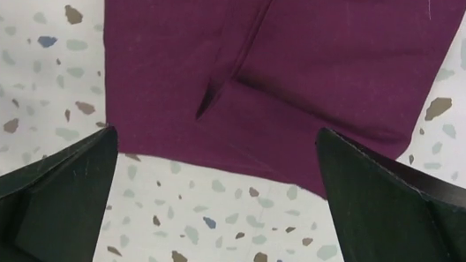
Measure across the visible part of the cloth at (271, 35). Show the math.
Physical span ≈ 27.5 cm
Opposite edges: (104, 35), (454, 35)
Apparent span = 454 − 104 = 350 px
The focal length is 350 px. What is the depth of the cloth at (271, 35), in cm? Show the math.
Distance from the camera = focal length × physical span / apparent span = 350 × 27.5 / 350 = 27.5 cm
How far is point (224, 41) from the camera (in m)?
0.275
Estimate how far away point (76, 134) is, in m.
0.348
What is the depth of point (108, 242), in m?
0.375
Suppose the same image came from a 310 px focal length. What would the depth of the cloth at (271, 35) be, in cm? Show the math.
Distance from the camera = focal length × physical span / apparent span = 310 × 27.5 / 350 = 24.4 cm
